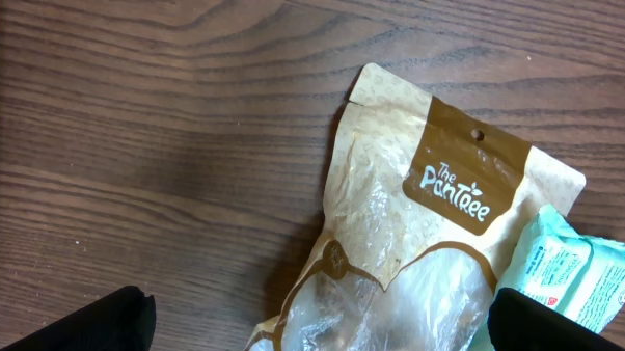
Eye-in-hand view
[request] How much lateral travel brings the tool tip in line with the teal wipes pack at [574, 270]?
Options: left by 14.4 cm | right by 14.4 cm
[reply] right by 14.4 cm
[request] how far is the teal wipes pack at [574, 270] in front of gripper along the direction its pointing
Options: 7.2 cm | 12.6 cm
[reply] 7.2 cm
